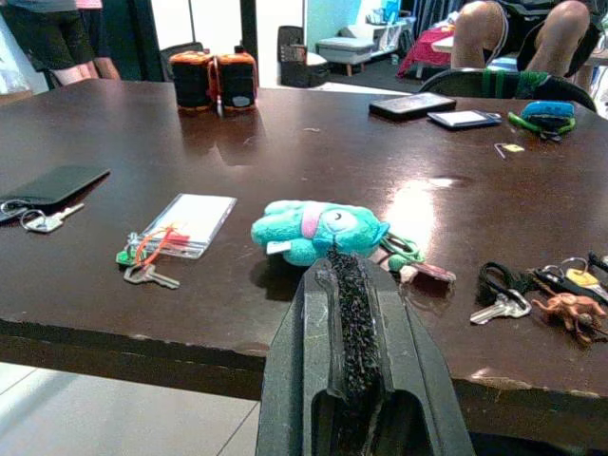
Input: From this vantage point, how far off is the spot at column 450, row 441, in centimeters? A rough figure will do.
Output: 6 cm
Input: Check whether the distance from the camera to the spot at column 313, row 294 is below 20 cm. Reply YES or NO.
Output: YES
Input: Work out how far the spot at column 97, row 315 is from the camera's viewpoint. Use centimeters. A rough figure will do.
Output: 26 cm
